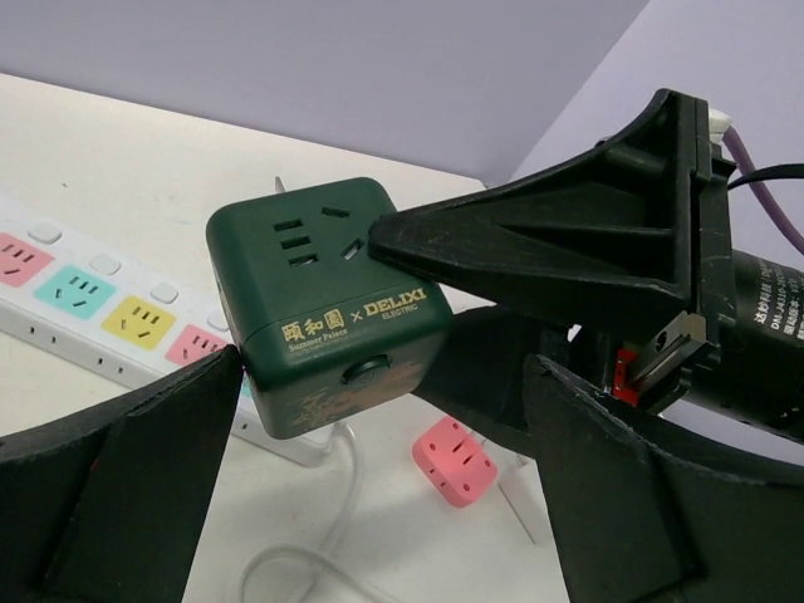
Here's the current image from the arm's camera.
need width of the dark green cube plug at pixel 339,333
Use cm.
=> ~4.8 centimetres
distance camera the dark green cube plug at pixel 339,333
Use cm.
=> ~12.3 centimetres
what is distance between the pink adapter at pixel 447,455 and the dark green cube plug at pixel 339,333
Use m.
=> ~0.298 metres
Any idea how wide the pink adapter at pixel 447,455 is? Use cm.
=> ~6.4 centimetres
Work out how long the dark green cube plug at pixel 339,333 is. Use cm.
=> ~6.9 centimetres
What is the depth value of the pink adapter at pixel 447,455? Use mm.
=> ~393 millimetres
